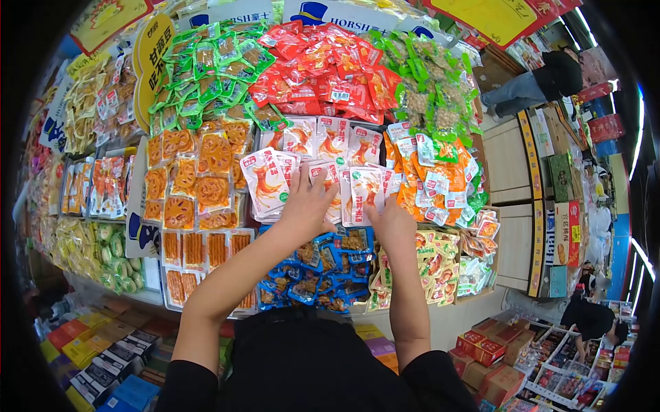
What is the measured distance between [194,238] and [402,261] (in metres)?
0.494

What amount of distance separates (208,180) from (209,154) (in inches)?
2.17

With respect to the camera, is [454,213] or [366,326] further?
[366,326]

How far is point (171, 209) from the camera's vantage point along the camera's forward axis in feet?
1.161

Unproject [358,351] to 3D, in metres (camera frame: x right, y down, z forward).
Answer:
(0.052, 0.355, 0.464)

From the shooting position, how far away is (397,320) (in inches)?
14.24

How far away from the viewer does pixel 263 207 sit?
38.3 cm

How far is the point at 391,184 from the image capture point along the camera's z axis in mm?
475

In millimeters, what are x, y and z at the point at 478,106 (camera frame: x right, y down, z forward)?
(664, -514, 740)

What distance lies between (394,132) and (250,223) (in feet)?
1.337

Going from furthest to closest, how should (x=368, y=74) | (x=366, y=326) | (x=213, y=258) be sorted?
(x=366, y=326), (x=213, y=258), (x=368, y=74)

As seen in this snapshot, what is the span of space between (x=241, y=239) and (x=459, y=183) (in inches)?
22.65

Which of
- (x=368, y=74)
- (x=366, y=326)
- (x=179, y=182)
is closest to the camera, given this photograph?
(x=179, y=182)

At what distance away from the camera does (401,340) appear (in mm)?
350

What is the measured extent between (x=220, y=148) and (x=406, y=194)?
0.425m

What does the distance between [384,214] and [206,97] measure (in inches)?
18.15

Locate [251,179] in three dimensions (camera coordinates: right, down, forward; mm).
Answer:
(-165, -68, 376)

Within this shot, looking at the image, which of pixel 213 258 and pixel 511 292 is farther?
pixel 511 292

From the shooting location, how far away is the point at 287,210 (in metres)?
0.361

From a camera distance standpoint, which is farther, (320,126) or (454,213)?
(454,213)

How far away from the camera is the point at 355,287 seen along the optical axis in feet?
1.958

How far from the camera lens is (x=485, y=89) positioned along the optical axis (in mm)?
2106

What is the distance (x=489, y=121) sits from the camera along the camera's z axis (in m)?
1.981
